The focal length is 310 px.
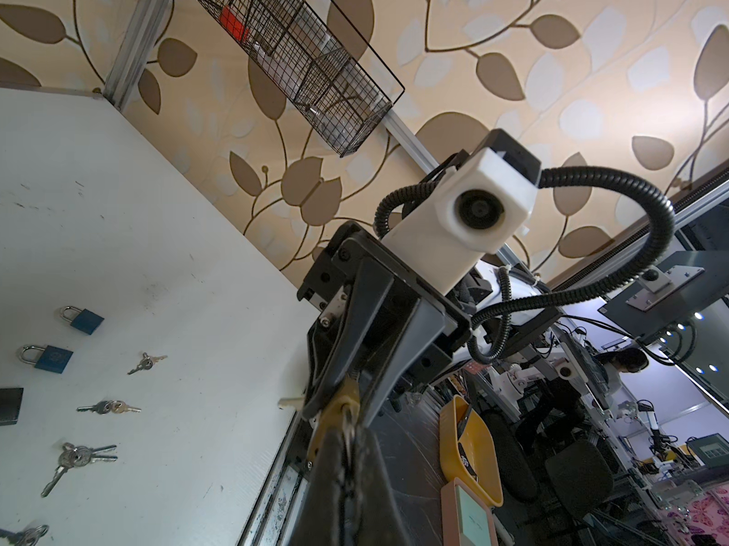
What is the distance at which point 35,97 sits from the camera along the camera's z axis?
1.700ft

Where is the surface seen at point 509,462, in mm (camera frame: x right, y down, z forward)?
(562, 692, 1213)

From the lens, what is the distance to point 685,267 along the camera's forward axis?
2.061 feet

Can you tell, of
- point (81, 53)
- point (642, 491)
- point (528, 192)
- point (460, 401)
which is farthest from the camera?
point (642, 491)

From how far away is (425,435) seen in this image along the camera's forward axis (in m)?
0.762

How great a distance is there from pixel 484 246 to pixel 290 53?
0.571m

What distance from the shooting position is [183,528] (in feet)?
1.071

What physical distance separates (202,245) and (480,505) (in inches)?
31.08

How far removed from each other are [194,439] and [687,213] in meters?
0.912

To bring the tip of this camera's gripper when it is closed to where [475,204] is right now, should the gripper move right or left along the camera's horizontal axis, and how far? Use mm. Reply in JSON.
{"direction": "right", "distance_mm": 55}

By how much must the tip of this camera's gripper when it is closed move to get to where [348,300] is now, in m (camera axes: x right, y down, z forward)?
(-0.004, -0.037, 0.070)

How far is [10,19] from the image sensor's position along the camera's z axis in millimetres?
463

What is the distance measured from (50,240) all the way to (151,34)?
509mm

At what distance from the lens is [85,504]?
283mm

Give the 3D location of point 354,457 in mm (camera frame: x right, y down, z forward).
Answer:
(-3, 45, 79)

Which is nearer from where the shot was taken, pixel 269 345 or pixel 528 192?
pixel 528 192

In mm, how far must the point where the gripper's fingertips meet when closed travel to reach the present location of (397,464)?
624

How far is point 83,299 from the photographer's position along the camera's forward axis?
384 millimetres

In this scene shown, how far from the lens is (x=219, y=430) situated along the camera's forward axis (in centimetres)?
41.4

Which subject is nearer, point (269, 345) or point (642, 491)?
point (269, 345)

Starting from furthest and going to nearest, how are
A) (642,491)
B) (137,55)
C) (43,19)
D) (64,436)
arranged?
(642,491) → (137,55) → (43,19) → (64,436)

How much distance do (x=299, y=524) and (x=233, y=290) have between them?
58.2 cm

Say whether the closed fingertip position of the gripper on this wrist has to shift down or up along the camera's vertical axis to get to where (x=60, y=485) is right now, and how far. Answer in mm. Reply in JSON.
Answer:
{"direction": "down", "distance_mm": 140}

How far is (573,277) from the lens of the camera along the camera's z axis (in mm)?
686

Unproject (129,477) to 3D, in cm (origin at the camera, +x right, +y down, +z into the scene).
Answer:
(-25.5, 20.6, 31.8)

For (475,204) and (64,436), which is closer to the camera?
(475,204)

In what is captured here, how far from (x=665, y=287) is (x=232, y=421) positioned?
0.828 metres
